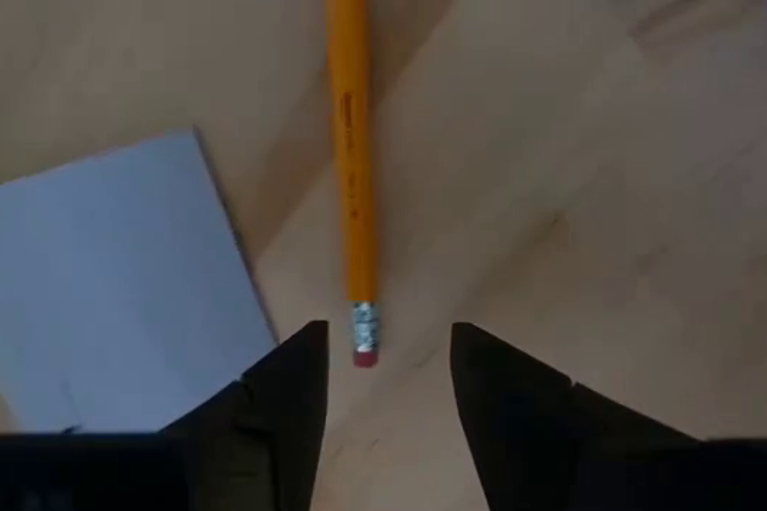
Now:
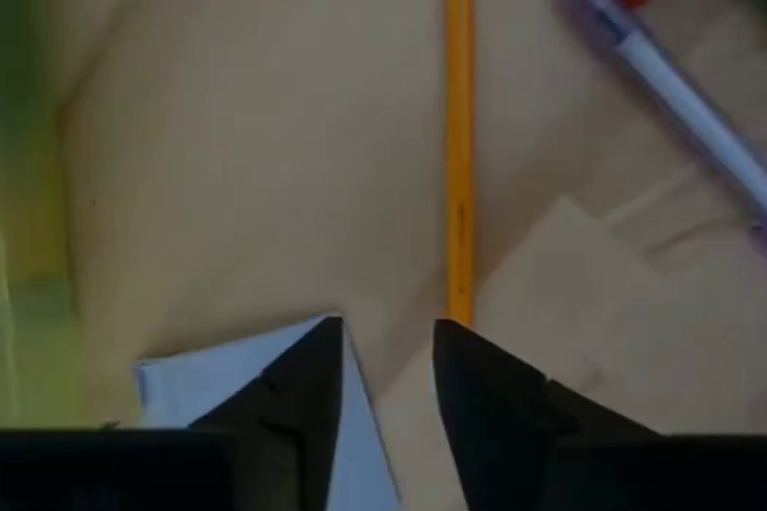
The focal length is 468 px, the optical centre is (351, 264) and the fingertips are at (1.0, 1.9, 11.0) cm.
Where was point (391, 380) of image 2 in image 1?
[273, 233]
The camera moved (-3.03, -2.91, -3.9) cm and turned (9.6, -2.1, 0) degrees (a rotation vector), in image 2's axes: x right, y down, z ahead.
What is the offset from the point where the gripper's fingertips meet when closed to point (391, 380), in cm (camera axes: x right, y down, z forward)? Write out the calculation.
Same point in image 1: (273, 233)
Lens distortion: small
With the camera's turn undone = (273, 233) rotated by (-9.6, 2.1, 0) degrees = (290, 312)
Shift in x = 290 − 391 = -101 px
Pixels from centre = 290 − 351 = -61 px
Depth = (focal length × move right − pixels from centre × move ahead) ÷ shift = (468 × (-3.03) − (-61) × (-3.9)) ÷ (-101) = (-1418.04 − 237.9) ÷ (-101) = -1655.94 ÷ (-101) = 16.4 cm
Right of the camera = (x − centre x) × depth ÷ focal length = (391 − 351) × 16.4 ÷ 468 = 1.4 cm
Down from the camera = (y − centre y) × depth ÷ focal length = (380 − 264) × 16.4 ÷ 468 = 4.1 cm
From the fingertips = (right, down, depth) − fingertips = (1.4, 4.1, 16.4) − (1.0, 1.9, 11.0) = (0.4, 2.2, 5.4) cm
Is that point where the fingertips would close? no
